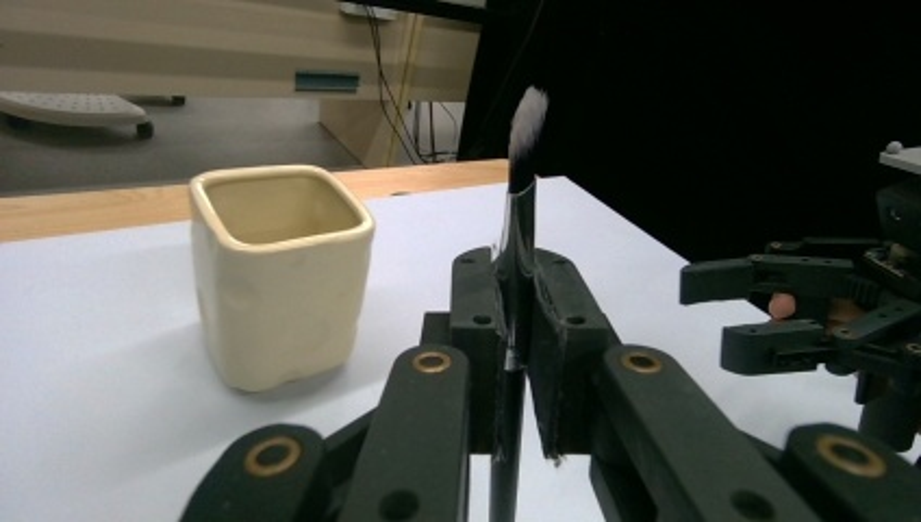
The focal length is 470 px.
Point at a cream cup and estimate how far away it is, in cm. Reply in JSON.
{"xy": [281, 268], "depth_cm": 22.5}
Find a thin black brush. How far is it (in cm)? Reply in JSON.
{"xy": [518, 251], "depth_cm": 8.9}
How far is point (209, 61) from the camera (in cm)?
125.8
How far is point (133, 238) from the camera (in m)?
0.36
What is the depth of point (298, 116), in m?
2.13
